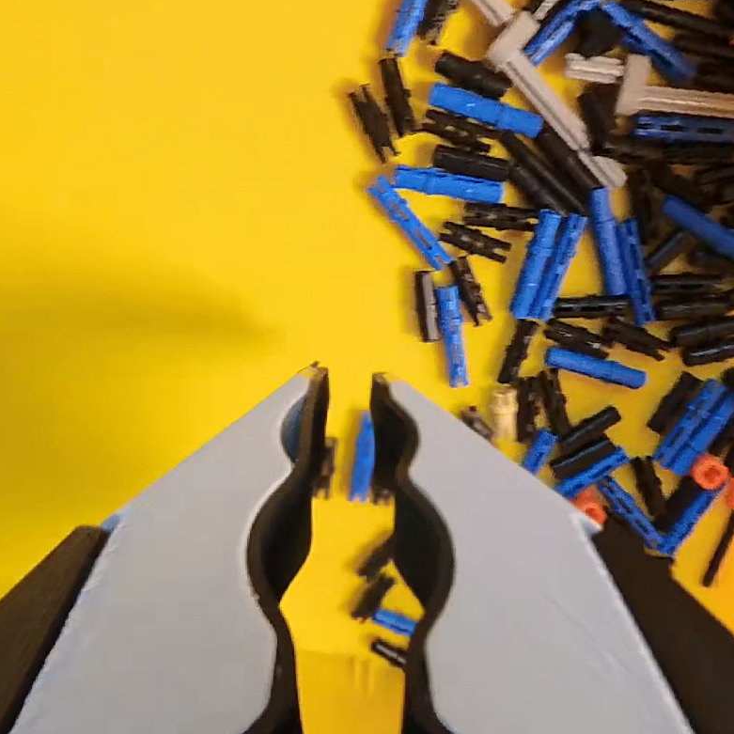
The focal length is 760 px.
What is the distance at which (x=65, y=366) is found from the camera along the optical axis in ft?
0.612

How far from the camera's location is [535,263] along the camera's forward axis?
17.0 cm

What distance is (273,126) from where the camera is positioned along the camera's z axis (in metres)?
0.173

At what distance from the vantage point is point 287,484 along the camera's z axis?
10.2 cm

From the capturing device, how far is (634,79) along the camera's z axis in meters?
0.162

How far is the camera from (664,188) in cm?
17.1
